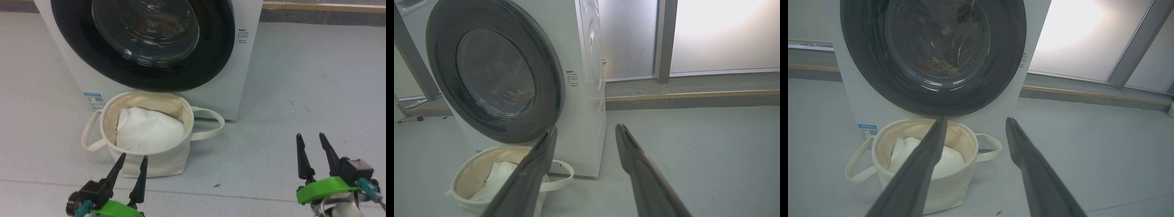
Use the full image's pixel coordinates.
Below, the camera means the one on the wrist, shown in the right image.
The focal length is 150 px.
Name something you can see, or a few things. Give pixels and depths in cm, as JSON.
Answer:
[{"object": "frosted panels", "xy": [1077, 33], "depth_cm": 144.2}]

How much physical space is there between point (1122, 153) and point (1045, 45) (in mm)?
1100

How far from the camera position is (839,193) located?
0.483 metres

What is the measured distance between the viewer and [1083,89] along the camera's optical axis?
1515 millimetres

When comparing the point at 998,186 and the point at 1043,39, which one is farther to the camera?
the point at 1043,39

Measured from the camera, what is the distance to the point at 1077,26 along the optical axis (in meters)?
1.401

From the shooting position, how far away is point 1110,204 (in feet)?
1.973

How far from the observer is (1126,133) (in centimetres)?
110.7

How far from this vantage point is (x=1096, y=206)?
58.9cm

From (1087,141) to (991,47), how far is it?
934mm

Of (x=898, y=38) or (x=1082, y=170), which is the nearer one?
(x=898, y=38)

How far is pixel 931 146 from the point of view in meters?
0.078

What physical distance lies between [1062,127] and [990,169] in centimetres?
66.9

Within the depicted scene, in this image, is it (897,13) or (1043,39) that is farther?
(1043,39)

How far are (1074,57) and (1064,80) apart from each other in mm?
283

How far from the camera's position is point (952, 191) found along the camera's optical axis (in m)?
0.446

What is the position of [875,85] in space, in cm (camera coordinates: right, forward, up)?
(-31.0, 43.8, 6.0)

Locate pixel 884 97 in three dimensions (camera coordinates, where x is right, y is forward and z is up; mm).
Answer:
(-329, 507, 26)
